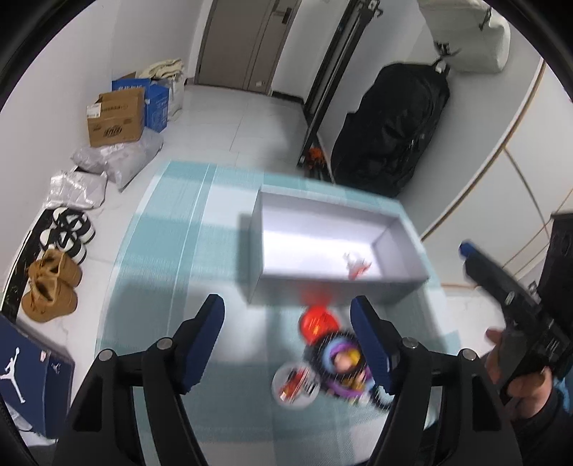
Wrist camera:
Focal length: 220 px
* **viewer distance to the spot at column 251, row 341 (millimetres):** 175
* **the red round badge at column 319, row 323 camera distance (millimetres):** 196
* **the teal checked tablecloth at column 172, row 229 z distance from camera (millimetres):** 216
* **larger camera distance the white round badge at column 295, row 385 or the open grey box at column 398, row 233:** open grey box
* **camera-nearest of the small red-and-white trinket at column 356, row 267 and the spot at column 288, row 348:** spot at column 288, row 348
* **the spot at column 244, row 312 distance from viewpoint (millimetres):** 190
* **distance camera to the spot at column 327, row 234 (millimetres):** 266
